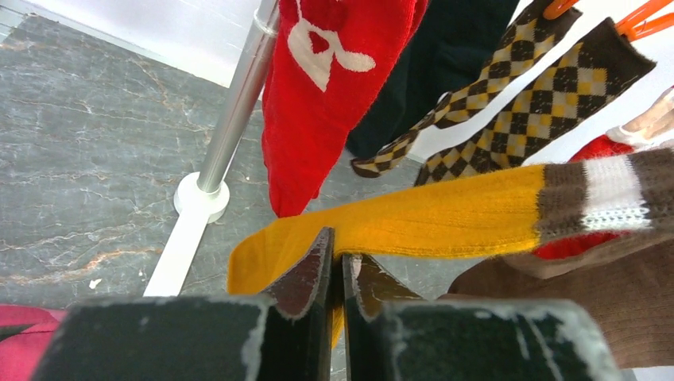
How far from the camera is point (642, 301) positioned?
22.4 centimetres

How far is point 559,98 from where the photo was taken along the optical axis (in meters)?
0.338

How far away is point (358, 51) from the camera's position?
142 mm

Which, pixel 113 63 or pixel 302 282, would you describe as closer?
pixel 302 282

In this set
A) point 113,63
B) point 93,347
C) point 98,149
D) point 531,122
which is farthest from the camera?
point 113,63

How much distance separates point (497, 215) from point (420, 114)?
31.2 centimetres

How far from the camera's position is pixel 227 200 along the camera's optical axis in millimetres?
408

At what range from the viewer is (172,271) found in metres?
0.346

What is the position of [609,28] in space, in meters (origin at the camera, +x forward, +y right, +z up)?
(0.296, 0.232, 0.142)

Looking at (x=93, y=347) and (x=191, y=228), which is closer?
(x=93, y=347)

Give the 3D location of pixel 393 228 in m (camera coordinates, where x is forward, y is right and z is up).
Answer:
(0.119, 0.017, -0.013)

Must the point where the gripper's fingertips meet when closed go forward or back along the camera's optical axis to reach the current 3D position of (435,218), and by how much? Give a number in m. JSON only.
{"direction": "back", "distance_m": 0.037}

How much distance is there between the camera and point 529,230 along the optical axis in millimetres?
98

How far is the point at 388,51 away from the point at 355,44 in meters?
0.015

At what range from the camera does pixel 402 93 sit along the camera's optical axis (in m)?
0.380

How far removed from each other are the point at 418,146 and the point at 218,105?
1.209 ft

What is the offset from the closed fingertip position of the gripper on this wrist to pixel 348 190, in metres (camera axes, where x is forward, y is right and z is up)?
(0.394, 0.011, 0.021)

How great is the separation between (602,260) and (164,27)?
22.40 inches

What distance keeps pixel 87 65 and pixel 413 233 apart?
508 mm

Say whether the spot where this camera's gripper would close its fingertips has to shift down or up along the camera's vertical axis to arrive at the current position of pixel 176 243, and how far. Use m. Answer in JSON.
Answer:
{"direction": "down", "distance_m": 0.036}

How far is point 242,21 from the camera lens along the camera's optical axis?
1.554 ft

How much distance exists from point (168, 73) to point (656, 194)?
548 millimetres

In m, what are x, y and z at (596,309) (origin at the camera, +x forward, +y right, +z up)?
(0.243, 0.182, -0.084)

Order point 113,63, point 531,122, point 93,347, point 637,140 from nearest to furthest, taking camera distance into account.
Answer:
point 93,347, point 637,140, point 531,122, point 113,63

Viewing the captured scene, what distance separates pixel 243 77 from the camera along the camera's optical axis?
0.852 feet

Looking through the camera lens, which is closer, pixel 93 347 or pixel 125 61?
pixel 93 347

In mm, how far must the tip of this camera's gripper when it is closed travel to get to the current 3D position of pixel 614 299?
217
